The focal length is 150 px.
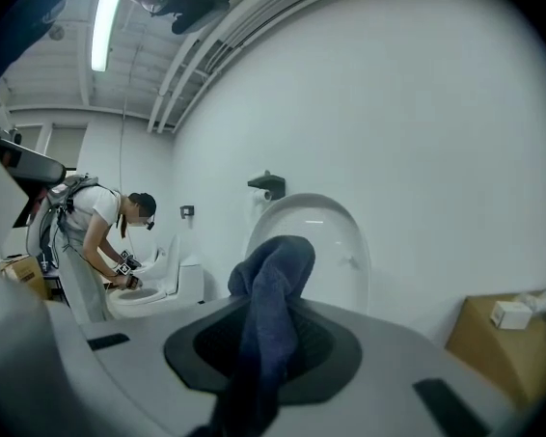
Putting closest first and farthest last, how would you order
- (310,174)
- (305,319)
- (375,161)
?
(305,319)
(375,161)
(310,174)

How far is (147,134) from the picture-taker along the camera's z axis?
1742mm

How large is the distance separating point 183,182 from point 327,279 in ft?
6.04

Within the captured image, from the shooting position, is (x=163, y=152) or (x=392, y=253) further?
(x=163, y=152)

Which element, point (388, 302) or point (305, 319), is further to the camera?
point (388, 302)

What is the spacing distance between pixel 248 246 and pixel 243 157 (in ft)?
2.08

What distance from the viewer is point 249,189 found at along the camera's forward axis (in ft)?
2.69

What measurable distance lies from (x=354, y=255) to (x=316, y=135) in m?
0.50

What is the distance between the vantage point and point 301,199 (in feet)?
1.29

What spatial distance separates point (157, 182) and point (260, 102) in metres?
2.06

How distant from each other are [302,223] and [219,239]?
0.81 metres

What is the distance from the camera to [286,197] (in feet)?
1.35

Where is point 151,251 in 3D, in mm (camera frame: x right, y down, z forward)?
(-1444, 377, 1395)

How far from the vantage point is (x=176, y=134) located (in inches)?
78.04

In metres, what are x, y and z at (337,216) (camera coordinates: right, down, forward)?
(0.157, -0.006, 0.341)

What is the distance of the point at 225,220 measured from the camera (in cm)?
98.0

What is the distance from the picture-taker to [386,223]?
0.40 m

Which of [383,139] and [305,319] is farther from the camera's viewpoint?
[383,139]

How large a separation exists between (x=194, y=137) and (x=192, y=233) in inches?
43.54

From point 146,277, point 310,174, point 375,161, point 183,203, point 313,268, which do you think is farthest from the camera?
point 183,203

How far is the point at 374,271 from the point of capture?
41.2cm

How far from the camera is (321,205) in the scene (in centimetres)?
36.8

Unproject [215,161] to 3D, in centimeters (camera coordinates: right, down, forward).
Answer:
(-45.9, -46.4, 108.8)
